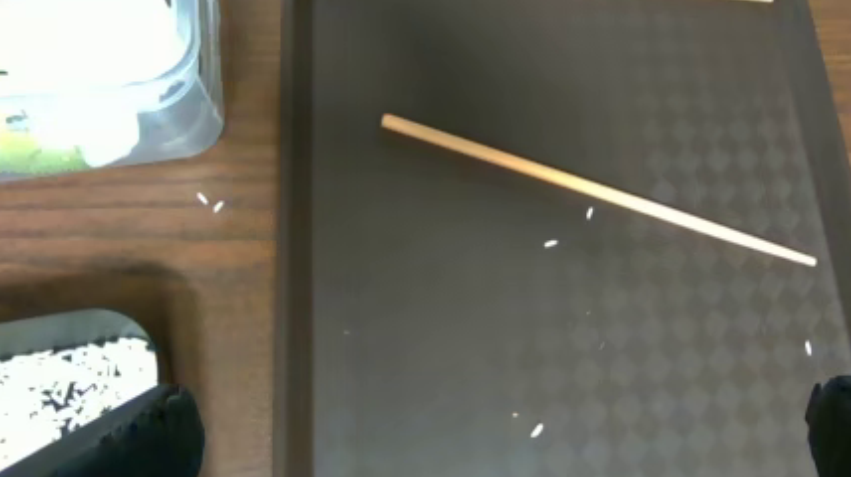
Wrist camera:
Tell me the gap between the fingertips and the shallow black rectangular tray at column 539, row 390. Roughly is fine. 219 mm.
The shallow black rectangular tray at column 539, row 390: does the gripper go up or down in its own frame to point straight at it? Down.
